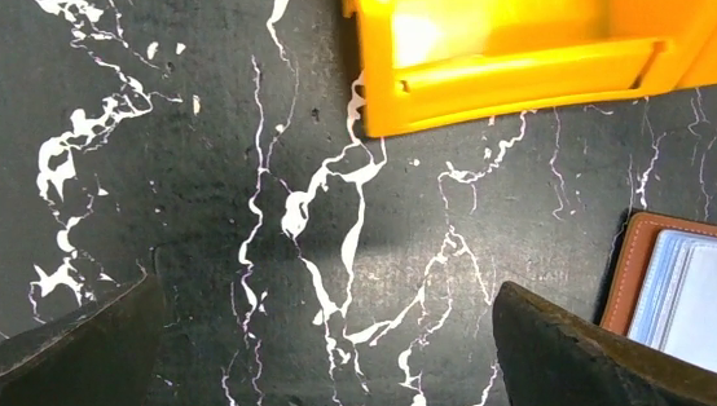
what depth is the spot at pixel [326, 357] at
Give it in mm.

259 mm.

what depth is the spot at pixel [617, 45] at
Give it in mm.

206 mm.

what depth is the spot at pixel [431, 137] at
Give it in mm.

249 mm.

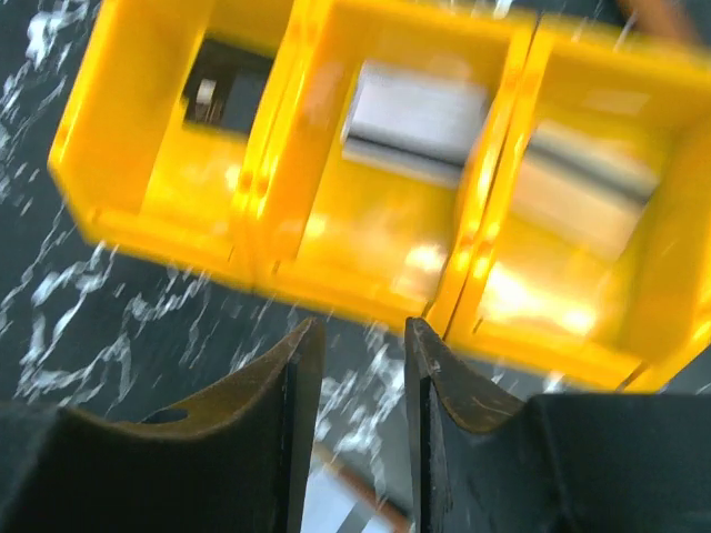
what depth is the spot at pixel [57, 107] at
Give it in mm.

374 mm.

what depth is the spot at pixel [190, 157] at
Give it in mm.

348 mm.

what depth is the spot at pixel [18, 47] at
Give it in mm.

384 mm.

